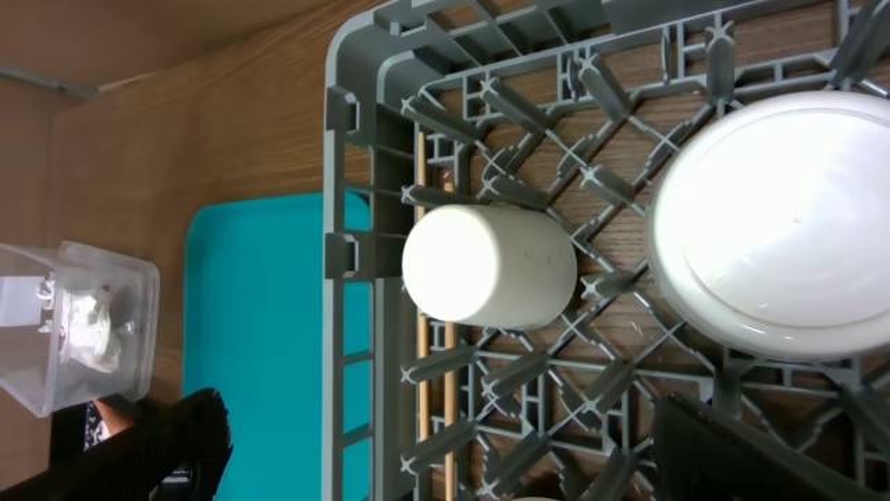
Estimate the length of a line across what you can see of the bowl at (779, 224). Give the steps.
Actual size ≈ 9.9 cm
Opposite edges: (768, 99), (768, 356)
Size in the image = 356 - 99 = 257 px
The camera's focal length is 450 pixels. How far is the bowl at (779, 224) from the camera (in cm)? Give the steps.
Depth = focal length · actual size / size in the image = 450 · 9.9 / 257 = 17.3 cm
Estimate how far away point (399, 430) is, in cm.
33.6
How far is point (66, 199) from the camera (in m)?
0.781
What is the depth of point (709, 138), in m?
0.182
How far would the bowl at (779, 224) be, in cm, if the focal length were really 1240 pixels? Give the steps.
Depth = focal length · actual size / size in the image = 1240 · 9.9 / 257 = 47.8 cm
